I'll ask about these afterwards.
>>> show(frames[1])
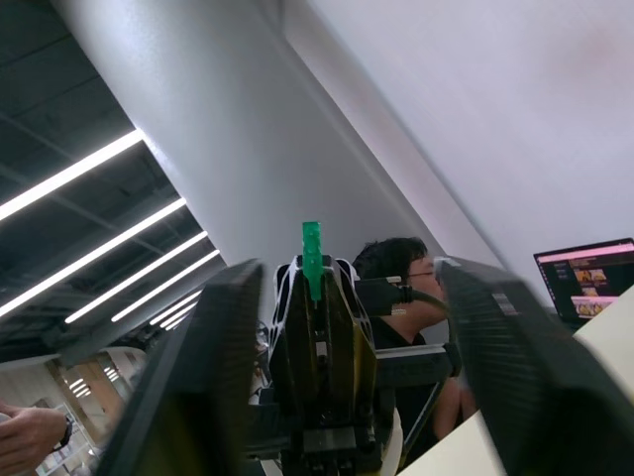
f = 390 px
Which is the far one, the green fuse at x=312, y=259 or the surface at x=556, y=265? The surface at x=556, y=265 is further.
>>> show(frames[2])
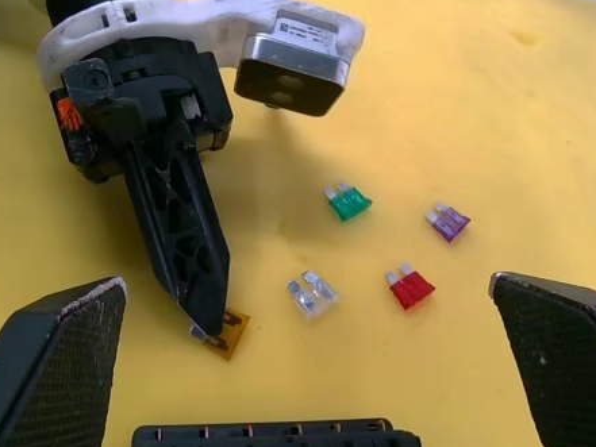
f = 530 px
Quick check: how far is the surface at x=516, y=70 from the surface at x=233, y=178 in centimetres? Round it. That's roughly 24cm.
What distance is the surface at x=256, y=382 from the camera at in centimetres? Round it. I'd say 20cm.
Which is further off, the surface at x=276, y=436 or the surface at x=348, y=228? The surface at x=348, y=228 is the farther one.
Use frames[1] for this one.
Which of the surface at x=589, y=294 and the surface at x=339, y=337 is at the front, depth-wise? Looks like the surface at x=339, y=337.
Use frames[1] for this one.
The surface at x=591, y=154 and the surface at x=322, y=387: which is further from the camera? My answer is the surface at x=591, y=154.
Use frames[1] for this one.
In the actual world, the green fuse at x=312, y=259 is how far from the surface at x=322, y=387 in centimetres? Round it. Around 4cm, point to point.
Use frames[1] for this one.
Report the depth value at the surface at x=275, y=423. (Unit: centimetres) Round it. Its depth is about 13cm.
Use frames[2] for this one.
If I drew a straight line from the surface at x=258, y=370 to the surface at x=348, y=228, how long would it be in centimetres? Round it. Looks like 9cm.
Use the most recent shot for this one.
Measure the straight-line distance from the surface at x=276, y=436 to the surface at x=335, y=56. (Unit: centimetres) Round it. My estimate is 14cm.
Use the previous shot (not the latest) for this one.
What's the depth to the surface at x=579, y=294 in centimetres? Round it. The camera is 103cm from the surface at x=579, y=294.
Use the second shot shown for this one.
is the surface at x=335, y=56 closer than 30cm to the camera Yes.
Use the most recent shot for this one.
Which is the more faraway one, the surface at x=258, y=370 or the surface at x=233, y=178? The surface at x=233, y=178 lies farther out.
